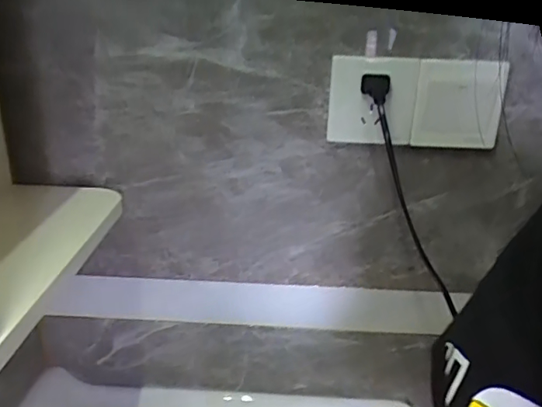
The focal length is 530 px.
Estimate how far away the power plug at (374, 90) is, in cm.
49.1
